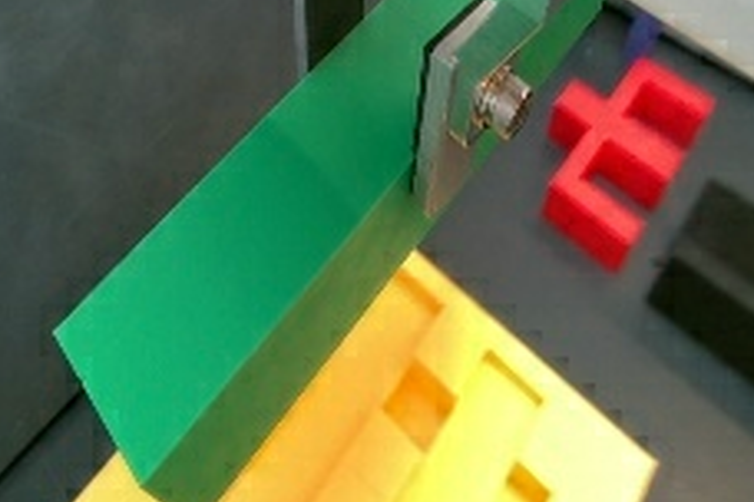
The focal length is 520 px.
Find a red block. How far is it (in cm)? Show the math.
Position in the image: (636, 137)
Opposite edges: (562, 230), (656, 67)
Span in the image = √((656 − 562)² + (230 − 67)²) = 188 px
True span ≈ 15.6 cm
Distance = focal length × true span ÷ span in the image = 520 × 15.6 ÷ 188 = 43.1 cm
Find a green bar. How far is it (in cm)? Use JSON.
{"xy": [209, 331], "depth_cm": 12.4}
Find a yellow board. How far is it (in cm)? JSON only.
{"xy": [438, 483], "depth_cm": 28.8}
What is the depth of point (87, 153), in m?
0.36
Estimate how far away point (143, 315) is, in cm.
12.6
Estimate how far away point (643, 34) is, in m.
0.48
